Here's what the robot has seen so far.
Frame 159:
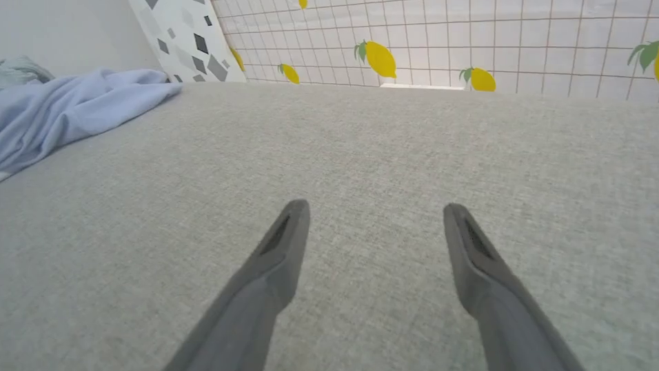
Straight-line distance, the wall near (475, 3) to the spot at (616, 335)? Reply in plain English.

About 71.8 centimetres apart.

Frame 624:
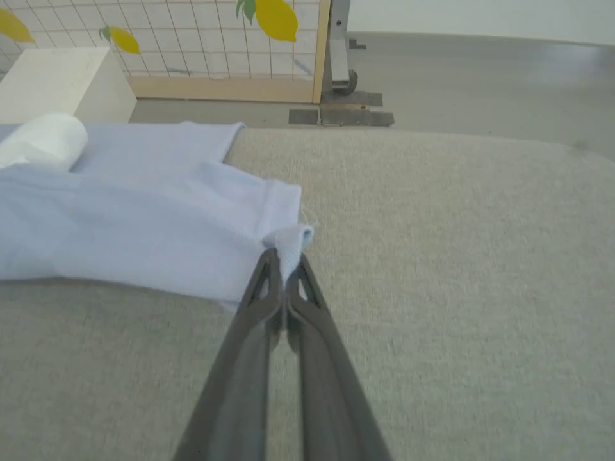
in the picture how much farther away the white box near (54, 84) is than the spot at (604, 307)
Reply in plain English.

Roughly 38.0 centimetres.

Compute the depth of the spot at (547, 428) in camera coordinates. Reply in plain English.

It's 17.6 centimetres away.

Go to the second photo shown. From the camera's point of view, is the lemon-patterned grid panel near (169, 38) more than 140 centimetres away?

No.

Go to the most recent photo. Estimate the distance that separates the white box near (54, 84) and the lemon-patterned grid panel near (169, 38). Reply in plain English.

approx 26.2 centimetres

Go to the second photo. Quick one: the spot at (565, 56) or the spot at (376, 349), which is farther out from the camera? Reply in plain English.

The spot at (565, 56) is the more distant one.

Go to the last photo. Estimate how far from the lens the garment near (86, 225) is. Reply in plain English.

About 16.7 centimetres from the camera.

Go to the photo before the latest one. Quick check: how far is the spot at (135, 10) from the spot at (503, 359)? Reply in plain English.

Close to 173.5 centimetres.

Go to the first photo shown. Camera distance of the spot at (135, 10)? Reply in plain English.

It's about 140.7 centimetres away.

